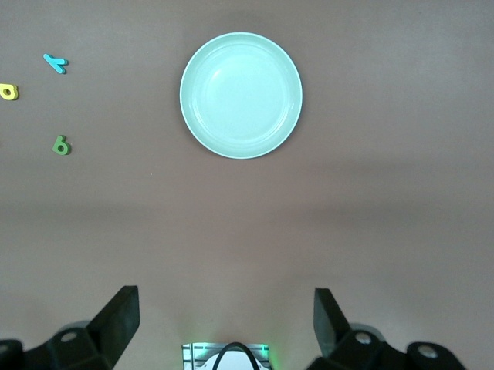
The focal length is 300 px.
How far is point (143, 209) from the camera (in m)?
0.568
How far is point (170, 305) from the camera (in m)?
0.636
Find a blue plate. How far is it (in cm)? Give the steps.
Position in the image: (241, 86)
Edge pixels: (241, 32), (241, 158)
Apparent size = 158 - 32 = 126 px
Physical size ≈ 19.9 cm
Distance = focal length · physical size / apparent size = 300 · 19.9 / 126 = 47.4 cm
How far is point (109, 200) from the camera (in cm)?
56.2
